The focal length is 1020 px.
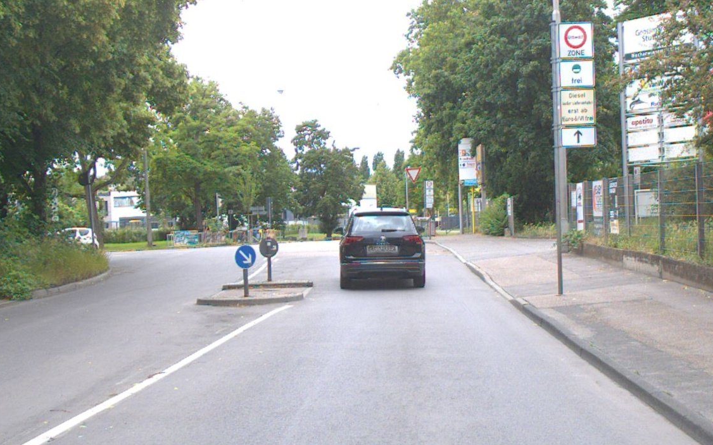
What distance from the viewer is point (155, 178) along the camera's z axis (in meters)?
73.3

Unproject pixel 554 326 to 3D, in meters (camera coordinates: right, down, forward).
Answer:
(2.71, 1.35, 13.91)

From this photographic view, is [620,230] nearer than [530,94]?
Yes

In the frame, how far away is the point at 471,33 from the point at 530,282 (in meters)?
35.2

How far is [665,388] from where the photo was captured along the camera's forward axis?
8.61m

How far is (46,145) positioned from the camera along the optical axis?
32.0 m

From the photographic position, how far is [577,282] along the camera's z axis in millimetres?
19879

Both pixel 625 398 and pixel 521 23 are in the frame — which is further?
pixel 521 23

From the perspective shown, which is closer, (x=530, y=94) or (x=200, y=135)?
(x=530, y=94)

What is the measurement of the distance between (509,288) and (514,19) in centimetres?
2492

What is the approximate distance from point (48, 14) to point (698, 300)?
14918 mm

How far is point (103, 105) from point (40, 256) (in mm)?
10742

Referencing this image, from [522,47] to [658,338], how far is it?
31.9 metres

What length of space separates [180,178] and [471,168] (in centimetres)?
2497

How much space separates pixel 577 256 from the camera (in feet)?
86.0

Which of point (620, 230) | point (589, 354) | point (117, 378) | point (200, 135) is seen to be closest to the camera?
point (117, 378)

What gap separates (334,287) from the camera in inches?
872

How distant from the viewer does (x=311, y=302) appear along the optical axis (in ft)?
59.8

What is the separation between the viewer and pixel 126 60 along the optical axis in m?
29.6

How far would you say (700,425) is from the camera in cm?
729

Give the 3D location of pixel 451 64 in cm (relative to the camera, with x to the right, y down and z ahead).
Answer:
(525, -830, 5612)

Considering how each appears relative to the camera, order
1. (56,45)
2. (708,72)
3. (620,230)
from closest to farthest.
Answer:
(708,72), (620,230), (56,45)

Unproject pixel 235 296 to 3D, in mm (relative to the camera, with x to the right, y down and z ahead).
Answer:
(-2366, 1385, 20190)
